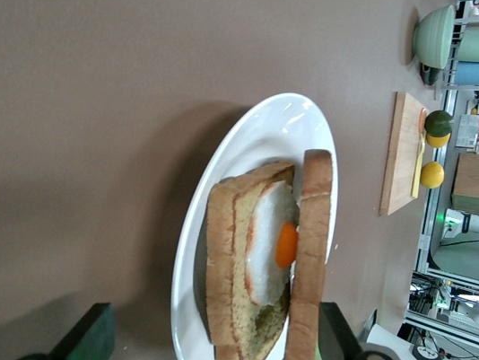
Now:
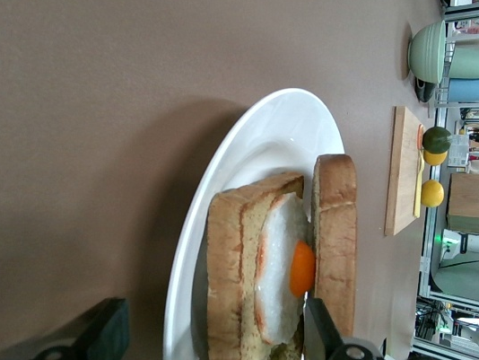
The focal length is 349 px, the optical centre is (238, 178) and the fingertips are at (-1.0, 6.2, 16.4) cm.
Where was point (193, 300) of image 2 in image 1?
[195, 268]
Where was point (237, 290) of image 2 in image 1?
[230, 261]
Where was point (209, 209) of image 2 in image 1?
[209, 197]
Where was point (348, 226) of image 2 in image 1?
[323, 213]
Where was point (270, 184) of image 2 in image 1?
[263, 174]
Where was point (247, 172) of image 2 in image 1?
[245, 162]
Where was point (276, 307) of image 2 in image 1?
[263, 275]
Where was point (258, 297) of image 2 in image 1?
[248, 267]
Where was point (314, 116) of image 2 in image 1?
[305, 113]
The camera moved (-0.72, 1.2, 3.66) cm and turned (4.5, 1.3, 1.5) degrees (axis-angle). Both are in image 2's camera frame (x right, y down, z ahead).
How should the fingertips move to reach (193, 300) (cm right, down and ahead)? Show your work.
Match in image 1: (195, 268)
Lens distortion: small
Without the rotation = (195, 268) rotated by (-4.5, -1.3, -1.5) degrees = (189, 299)
Shift in x = 189 - 193 = -4 px, too small to triangulate
Depth by eye ~ 16.3 cm
Right of the camera = (x - centre x) * depth / focal length = (193 - 238) * 16.3 / 349 = -2.1 cm
Down from the camera = (y - centre y) * depth / focal length = (300 - 178) * 16.3 / 349 = 5.7 cm
From the fingertips = (right, down, depth) - fingertips = (-2.1, 5.7, 16.3) - (-1.0, 6.2, 16.4) = (-1.1, -0.5, -0.1) cm
Is that point where the fingertips would close? yes
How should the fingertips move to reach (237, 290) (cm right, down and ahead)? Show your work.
Match in image 1: (230, 261)
Lens distortion: small
Without the rotation = (230, 261) rotated by (-4.5, -1.3, -1.5) degrees = (224, 291)
Shift in x = 224 - 237 = -13 px
Pixels from centre = 224 - 238 = -14 px
Depth = (focal length * move right - pixels from centre * move ahead) / shift = (349 * (-0.72) - (-14) * 3.66) / (-13) = (-251.28 - (-51.24)) / (-13) = -200.04 / (-13) = 15.4 cm
Right of the camera = (x - centre x) * depth / focal length = (237 - 238) * 15.4 / 349 = 0.0 cm
Down from the camera = (y - centre y) * depth / focal length = (290 - 178) * 15.4 / 349 = 4.9 cm
From the fingertips = (right, down, depth) - fingertips = (0.0, 4.9, 15.4) - (-1.0, 6.2, 16.4) = (1.0, -1.3, -1.0) cm
Is that point where the fingertips would close? maybe
